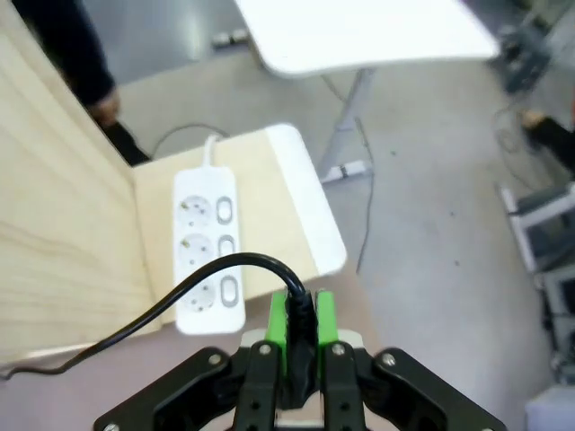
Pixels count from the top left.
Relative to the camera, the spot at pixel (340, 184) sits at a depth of 1.4 m.
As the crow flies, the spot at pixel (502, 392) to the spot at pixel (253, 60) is 2.2 m.
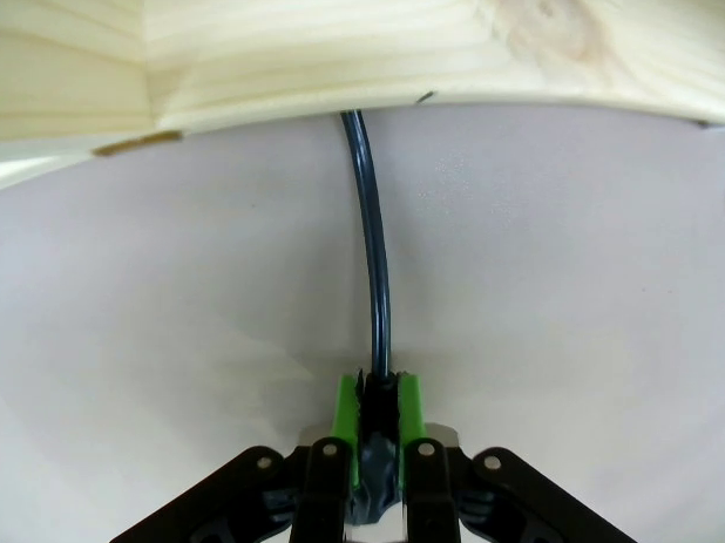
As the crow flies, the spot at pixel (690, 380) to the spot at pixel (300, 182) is 0.2 m.
